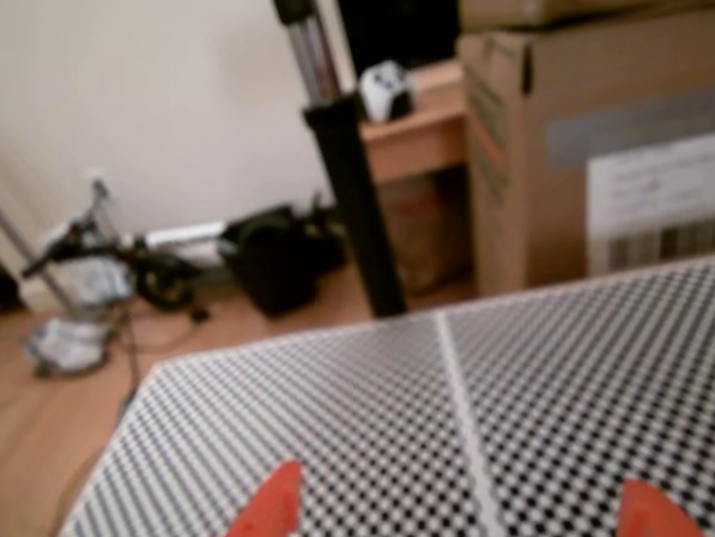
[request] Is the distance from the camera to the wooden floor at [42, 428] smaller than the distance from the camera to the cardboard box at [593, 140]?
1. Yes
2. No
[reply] 2
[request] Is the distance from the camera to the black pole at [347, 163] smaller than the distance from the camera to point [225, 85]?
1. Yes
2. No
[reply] 1
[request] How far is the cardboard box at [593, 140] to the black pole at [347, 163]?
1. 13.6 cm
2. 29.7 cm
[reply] 2
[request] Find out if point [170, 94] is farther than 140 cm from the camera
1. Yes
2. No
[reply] 2
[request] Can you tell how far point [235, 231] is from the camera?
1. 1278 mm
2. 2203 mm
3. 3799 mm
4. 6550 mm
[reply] 1
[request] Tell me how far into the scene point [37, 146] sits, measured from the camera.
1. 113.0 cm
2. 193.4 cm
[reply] 1
